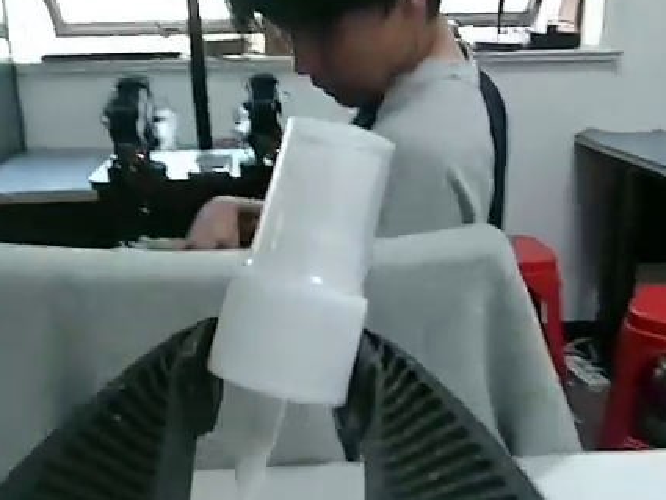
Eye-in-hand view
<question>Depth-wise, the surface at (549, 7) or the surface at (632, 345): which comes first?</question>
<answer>surface at (632, 345)</answer>
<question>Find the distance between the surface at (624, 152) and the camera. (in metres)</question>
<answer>2.21</answer>
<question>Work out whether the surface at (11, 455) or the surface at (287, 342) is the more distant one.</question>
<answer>surface at (11, 455)</answer>
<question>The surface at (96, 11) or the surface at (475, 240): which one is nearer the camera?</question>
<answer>surface at (475, 240)</answer>
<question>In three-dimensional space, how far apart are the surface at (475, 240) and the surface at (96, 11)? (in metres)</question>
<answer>2.15</answer>
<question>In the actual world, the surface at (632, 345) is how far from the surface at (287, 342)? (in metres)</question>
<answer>1.85</answer>
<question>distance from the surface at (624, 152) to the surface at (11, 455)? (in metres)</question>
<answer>2.05</answer>
